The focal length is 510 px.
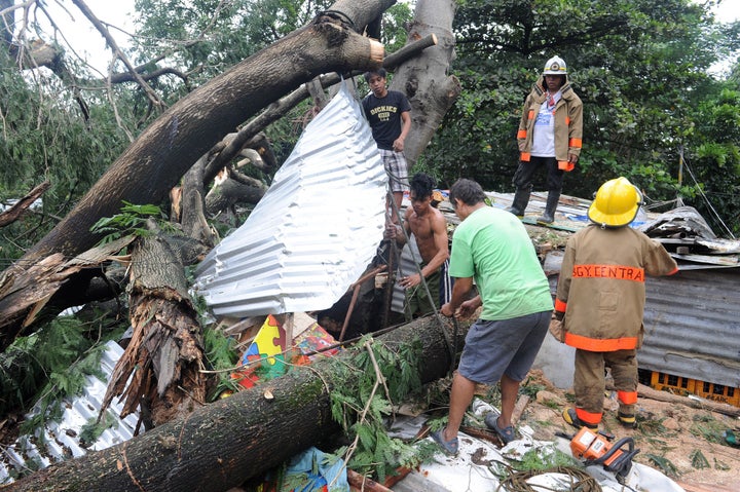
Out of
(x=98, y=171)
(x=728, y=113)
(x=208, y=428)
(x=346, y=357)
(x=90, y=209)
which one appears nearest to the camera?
(x=208, y=428)

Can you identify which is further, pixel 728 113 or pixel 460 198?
pixel 728 113

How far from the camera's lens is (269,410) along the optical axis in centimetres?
267

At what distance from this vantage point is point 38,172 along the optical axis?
4.57 metres

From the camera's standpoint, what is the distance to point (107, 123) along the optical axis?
495 cm

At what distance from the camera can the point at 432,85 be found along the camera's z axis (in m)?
5.75

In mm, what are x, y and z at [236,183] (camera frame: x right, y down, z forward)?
(-1678, -791, 6484)

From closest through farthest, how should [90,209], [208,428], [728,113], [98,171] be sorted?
[208,428] < [90,209] < [98,171] < [728,113]

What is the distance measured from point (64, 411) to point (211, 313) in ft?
3.53

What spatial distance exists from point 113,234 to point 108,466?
185 cm

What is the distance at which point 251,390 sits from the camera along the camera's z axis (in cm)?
275

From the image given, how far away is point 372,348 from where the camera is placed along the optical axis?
322 cm

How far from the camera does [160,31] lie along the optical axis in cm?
1119

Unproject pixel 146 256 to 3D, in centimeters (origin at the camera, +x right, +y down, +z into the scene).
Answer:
(-154, 7, 355)

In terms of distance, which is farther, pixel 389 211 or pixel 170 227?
pixel 389 211

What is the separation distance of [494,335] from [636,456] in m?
1.28

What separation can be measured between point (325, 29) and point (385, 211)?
1579 millimetres

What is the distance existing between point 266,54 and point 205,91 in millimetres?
582

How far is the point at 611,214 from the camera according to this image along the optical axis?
3363 millimetres

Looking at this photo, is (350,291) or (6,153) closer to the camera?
(6,153)

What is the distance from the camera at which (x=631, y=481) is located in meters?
2.86

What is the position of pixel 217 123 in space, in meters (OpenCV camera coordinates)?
(-1.20, -0.96, 4.05)

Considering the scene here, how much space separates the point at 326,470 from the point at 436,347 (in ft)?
4.02
